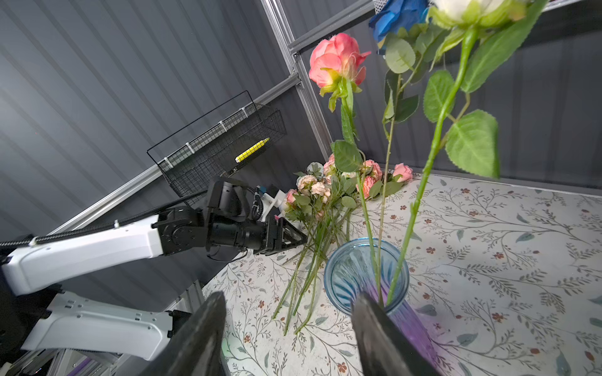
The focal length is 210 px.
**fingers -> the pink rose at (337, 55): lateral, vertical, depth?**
Right: 2.6 in / up: 4.0 in / forward: 9.8 in.

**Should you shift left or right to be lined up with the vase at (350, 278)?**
Right.

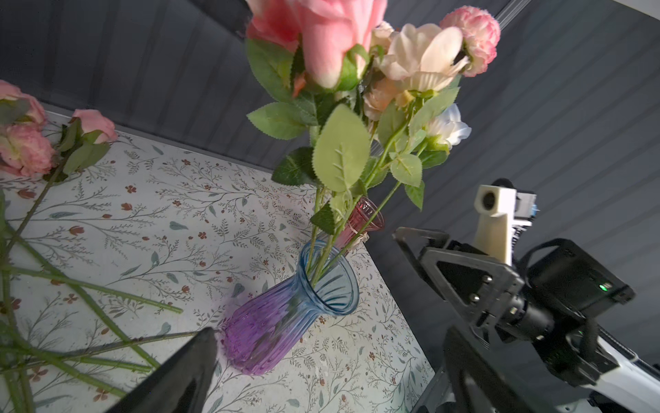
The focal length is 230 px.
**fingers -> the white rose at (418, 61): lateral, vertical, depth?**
Right: 3.4 in / up: 4.1 in / forward: 7.4 in.

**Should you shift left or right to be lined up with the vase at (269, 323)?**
Left.

